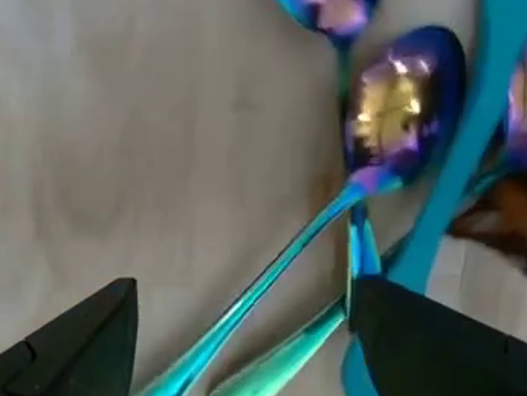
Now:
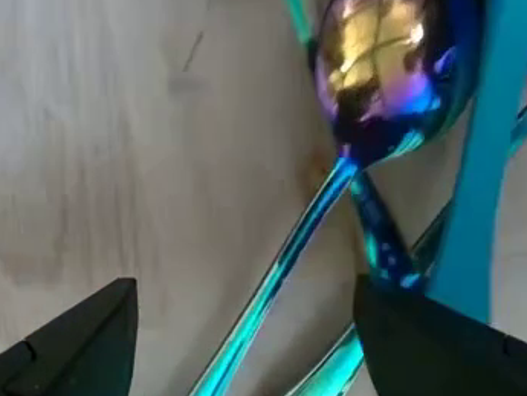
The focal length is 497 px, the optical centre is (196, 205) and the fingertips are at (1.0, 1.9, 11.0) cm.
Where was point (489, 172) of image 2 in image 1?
[442, 214]
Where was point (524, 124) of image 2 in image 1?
[473, 188]
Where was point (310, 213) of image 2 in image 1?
[317, 221]
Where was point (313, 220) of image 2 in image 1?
[317, 228]
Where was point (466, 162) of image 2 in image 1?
[427, 205]
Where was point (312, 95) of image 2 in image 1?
[338, 134]
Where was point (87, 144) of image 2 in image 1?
[156, 132]
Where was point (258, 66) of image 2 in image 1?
[298, 102]
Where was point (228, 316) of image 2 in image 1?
[226, 297]
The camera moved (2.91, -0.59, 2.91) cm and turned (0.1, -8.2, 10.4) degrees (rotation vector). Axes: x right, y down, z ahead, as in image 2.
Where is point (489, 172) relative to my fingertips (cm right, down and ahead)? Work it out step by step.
Match in image 1: (442, 214)
Lens distortion: small
Without the rotation = (442, 214) rotated by (-0.1, 8.2, -10.4) degrees = (535, 160)
Disparity in x = 535 − 489 = 46 px
Pixels from centre = 535 − 196 = 339 px
Depth = (focal length × move right − pixels from centre × move ahead) ÷ disparity = (497 × 2.91 − 339 × 2.91) ÷ 46 = (1446.27 − 986.49) ÷ 46 = 459.78 ÷ 46 = 10.0 cm
Right of the camera = (x − centre x) × depth ÷ focal length = (489 − 196) × 10.0 ÷ 497 = 5.9 cm
Down from the camera = (y − centre y) × depth ÷ focal length = (172 − 205) × 10.0 ÷ 497 = -0.7 cm
Offset = (right, down, depth) − fingertips = (5.9, -0.7, 10.0) − (1.0, 1.9, 11.0) = (4.9, -2.6, -1.0) cm
Between the fingers? no
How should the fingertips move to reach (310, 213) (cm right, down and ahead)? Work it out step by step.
Match in image 1: (317, 221)
Lens distortion: small
Without the rotation = (317, 221) rotated by (-0.1, 8.2, -10.4) degrees = (396, 193)
Disparity in x = 396 − 310 = 86 px
Pixels from centre = 396 − 196 = 200 px
Depth = (focal length × move right − pixels from centre × move ahead) ÷ disparity = (497 × 2.91 − 200 × 2.91) ÷ 86 = (1446.27 − 582) ÷ 86 = 864.27 ÷ 86 = 10.0 cm
Right of the camera = (x − centre x) × depth ÷ focal length = (310 − 196) × 10.0 ÷ 497 = 2.3 cm
Down from the camera = (y − centre y) × depth ÷ focal length = (213 − 205) × 10.0 ÷ 497 = 0.2 cm
Offset = (right, down, depth) − fingertips = (2.3, 0.2, 10.0) − (1.0, 1.9, 11.0) = (1.3, -1.7, -1.0) cm
Between the fingers? no
